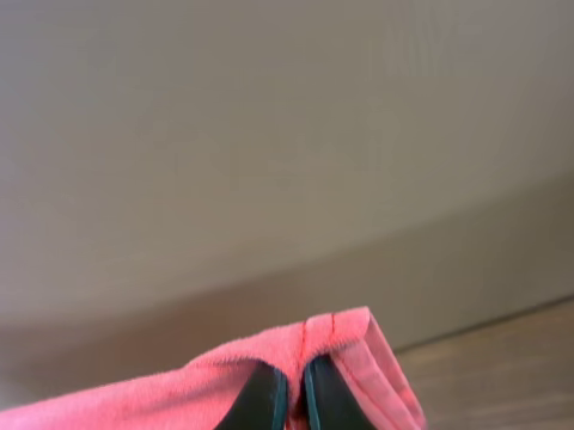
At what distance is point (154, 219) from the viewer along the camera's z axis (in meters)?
0.337

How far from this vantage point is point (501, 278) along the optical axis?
1.440 ft

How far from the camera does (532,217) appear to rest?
0.368 m

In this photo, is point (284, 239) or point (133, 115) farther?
point (284, 239)

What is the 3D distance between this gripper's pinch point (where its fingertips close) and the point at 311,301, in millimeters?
353

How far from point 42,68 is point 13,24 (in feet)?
0.085

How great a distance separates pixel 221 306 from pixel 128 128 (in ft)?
0.760

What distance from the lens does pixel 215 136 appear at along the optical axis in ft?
0.925

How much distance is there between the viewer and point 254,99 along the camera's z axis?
0.264 meters

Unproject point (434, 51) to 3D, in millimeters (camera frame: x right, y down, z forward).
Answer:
(97, -107, 248)

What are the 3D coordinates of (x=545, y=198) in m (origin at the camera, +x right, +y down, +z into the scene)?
(0.242, -0.015, 0.351)

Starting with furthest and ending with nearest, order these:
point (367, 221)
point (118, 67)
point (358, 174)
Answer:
point (367, 221)
point (358, 174)
point (118, 67)

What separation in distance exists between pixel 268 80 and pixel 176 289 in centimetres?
24.7

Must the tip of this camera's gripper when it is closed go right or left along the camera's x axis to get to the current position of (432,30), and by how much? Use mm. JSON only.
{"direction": "right", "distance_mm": 88}

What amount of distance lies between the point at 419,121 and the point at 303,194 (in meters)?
0.108

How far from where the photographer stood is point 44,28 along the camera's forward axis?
8.87 inches

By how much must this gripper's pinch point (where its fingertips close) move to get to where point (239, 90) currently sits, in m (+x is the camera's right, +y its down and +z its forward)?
(-0.035, -0.117, 0.164)

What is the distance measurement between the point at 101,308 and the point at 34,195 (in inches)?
6.36

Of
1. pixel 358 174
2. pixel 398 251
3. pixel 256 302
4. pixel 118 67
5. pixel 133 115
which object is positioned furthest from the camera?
pixel 256 302

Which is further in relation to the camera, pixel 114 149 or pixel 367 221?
pixel 367 221

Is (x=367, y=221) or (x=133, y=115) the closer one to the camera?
(x=133, y=115)

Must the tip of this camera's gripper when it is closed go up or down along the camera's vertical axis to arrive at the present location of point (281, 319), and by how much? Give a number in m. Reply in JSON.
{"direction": "down", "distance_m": 0.090}

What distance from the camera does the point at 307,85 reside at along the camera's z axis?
0.849 ft

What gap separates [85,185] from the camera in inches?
12.01

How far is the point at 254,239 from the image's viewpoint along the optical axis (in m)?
0.363

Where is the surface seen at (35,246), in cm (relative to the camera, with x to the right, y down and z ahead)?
(-22.3, 2.8, 35.1)

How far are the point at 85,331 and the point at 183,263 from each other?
169 mm
